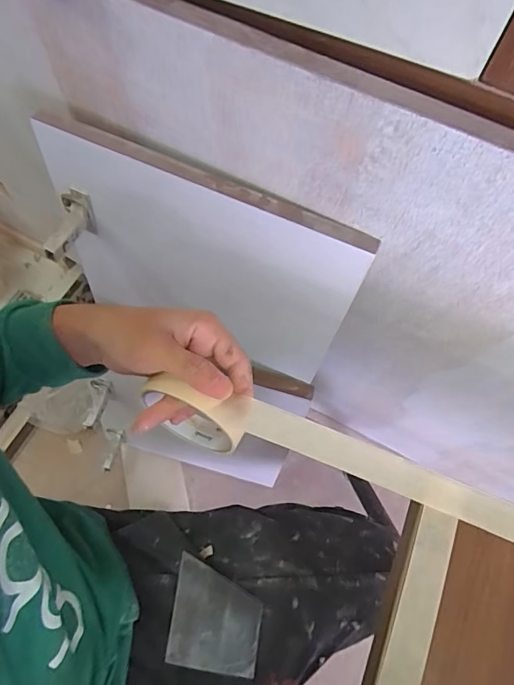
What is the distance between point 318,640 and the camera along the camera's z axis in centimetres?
51.0

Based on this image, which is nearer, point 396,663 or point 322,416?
point 396,663

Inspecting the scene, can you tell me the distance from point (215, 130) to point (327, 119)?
9.9cm

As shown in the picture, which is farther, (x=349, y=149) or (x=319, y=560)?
(x=319, y=560)

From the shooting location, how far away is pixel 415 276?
403 millimetres

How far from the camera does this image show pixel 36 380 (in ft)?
1.297

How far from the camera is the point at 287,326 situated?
497 millimetres

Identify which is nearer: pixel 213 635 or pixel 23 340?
pixel 23 340

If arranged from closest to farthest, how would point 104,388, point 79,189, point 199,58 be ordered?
point 199,58 < point 79,189 < point 104,388

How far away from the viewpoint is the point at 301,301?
1.496ft

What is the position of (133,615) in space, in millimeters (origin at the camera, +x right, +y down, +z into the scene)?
(-134, 296, 488)

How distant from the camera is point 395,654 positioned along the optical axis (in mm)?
278

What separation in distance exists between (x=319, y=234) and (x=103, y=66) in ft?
0.707

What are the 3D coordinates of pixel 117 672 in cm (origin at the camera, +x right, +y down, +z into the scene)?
(-14.7, 34.8, 47.5)

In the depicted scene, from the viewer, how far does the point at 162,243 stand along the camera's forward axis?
0.464m

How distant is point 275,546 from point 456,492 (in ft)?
0.948

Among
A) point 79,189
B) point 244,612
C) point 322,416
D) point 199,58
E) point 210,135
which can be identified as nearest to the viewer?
point 199,58

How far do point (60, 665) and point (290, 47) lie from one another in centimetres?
49.0

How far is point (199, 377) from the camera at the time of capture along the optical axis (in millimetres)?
317

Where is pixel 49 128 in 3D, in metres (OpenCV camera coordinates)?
(-0.182, -0.188, 0.394)

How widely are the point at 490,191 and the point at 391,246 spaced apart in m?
0.102

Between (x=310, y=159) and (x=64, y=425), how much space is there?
69.2cm

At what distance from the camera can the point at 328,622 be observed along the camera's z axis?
1.683ft
